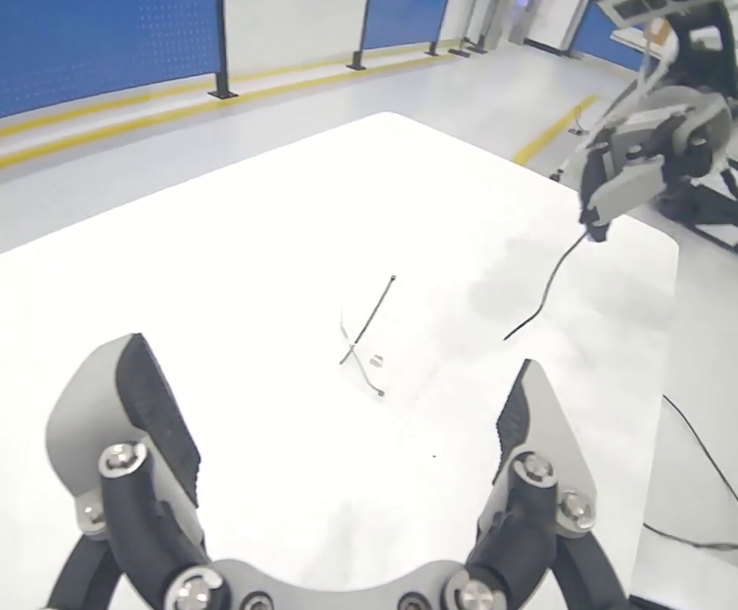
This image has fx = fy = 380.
the spot at (315,501) observed depth: 24 centimeters
the spot at (177,262) depth estimate: 39 centimeters
line length the spot at (660,399) to the spot at (516,274): 20 centimeters
depth difference (the spot at (238,86) farther than the spot at (516,274)): 180 centimeters
